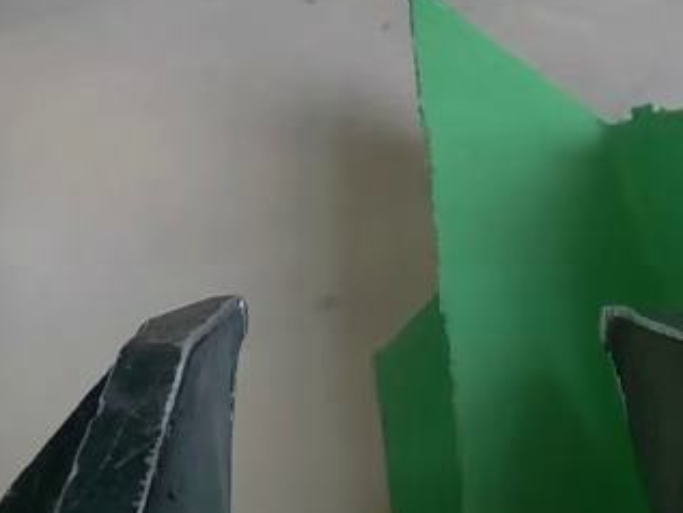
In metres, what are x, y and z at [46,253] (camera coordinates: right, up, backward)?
(-0.066, 0.001, -0.190)

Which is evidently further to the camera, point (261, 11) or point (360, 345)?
point (261, 11)

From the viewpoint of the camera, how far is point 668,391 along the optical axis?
3.35 inches

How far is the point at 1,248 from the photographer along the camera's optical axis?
0.194 metres

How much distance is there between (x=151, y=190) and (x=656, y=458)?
13.7 cm

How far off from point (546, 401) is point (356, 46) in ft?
0.417

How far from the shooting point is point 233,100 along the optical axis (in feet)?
0.701

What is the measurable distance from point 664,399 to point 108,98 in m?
0.174

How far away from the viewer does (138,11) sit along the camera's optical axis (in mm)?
245

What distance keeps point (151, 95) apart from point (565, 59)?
0.105 m

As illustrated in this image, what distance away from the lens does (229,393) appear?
0.095m

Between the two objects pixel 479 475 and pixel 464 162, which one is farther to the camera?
pixel 464 162

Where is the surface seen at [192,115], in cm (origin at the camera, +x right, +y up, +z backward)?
(-3.7, 3.5, -21.2)

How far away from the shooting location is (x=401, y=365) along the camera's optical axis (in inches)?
5.53

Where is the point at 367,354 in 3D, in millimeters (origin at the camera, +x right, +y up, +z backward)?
(5, -18, -154)

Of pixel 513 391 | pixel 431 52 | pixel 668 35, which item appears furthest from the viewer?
pixel 668 35

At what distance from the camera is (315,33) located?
22.5cm

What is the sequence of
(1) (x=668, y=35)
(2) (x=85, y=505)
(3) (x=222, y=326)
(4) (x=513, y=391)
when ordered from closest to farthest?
(2) (x=85, y=505) → (3) (x=222, y=326) → (4) (x=513, y=391) → (1) (x=668, y=35)

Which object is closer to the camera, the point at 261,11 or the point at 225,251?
the point at 225,251

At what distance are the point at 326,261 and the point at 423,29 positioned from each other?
0.051 metres

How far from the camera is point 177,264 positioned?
18.1cm

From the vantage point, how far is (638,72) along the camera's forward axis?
19.3 centimetres

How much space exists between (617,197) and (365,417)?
0.206 feet
